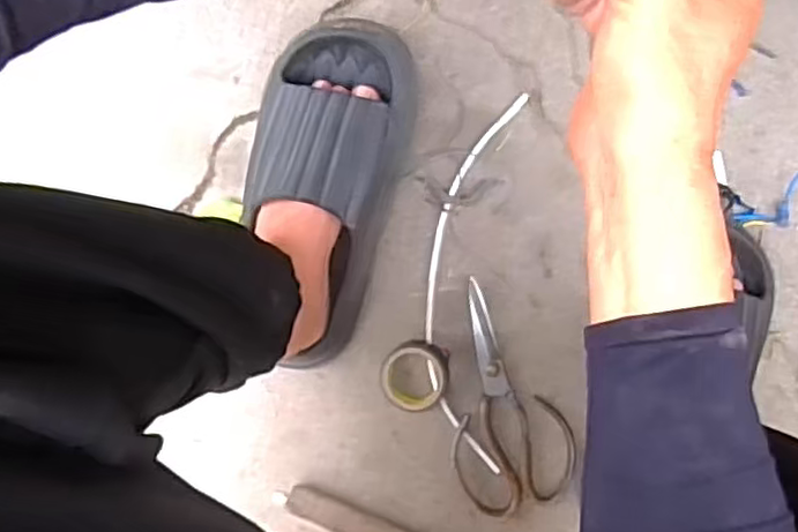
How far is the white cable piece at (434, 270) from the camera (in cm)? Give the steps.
Edges: (523, 91), (488, 469)
Physical size ≈ 33.8 cm
Size in the image = √((523 − 488)² + (469 − 91)²) = 380 px
Focal length ≈ 740 px
Depth = focal length × physical size ÷ size in the image = 740 × 33.8 ÷ 380 = 65.8 cm
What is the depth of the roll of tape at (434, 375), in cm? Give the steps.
Edges: (414, 339), (414, 412)
Physical size ≈ 6.4 cm
Size in the image = 412 − 339 = 73 px
Depth = focal length × physical size ÷ size in the image = 740 × 6.4 ÷ 73 = 64.9 cm
